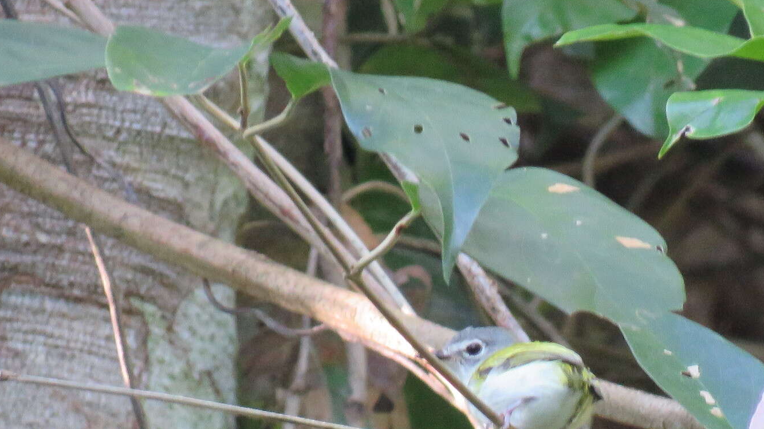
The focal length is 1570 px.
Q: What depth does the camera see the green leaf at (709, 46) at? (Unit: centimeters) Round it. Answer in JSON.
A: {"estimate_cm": 86}
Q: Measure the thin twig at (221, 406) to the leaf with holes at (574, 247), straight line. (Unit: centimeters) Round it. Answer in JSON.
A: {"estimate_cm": 18}
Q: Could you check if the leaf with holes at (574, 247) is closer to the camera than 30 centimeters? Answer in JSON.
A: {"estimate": false}
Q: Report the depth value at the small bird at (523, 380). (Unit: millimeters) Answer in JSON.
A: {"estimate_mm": 797}
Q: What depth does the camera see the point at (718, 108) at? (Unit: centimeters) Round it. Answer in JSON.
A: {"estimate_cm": 79}
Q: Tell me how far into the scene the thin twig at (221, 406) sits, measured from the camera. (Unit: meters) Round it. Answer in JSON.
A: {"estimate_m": 0.72}
